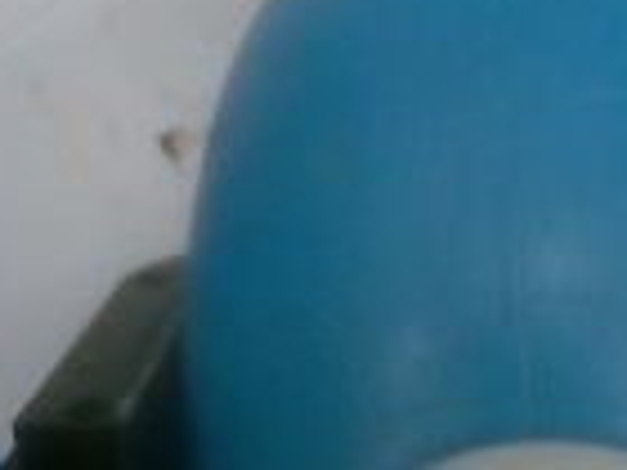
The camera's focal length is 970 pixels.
Query: What is the Euclidean distance between the surface at x=203, y=105 and the surface at x=29, y=284?
(A) 16.6 centimeters
(B) 10.2 centimeters
(C) 3.9 centimeters
(D) 6.3 centimeters
Result: (D)
Query: Which is nearer to us in this shot, the surface at x=29, y=369 or the surface at x=91, y=454?
(A) the surface at x=29, y=369
(B) the surface at x=91, y=454
Result: (B)
Query: Less than 11 centimeters from the camera: is that where the surface at x=29, y=284 is?
(A) No
(B) Yes
Result: (A)
Query: Please determine how far apart the surface at x=69, y=329 and the surface at x=91, y=454 are.
(A) 8.6 centimeters
(B) 17.7 centimeters
Result: (B)
Query: How much distance separates the camera from the surface at x=47, y=118?
(A) 23.4 centimeters
(B) 35.7 centimeters
Result: (A)
Query: Tell me the distance between the surface at x=47, y=118 and the surface at x=29, y=369.
(A) 12.7 centimeters
(B) 6.4 centimeters
(C) 25.3 centimeters
(D) 3.2 centimeters
Result: (B)
Query: Looking at this photo, what's the depth of the surface at x=69, y=329?
(A) 13.4 centimeters
(B) 24.5 centimeters
(C) 7.3 centimeters
(D) 44.9 centimeters
Result: (B)
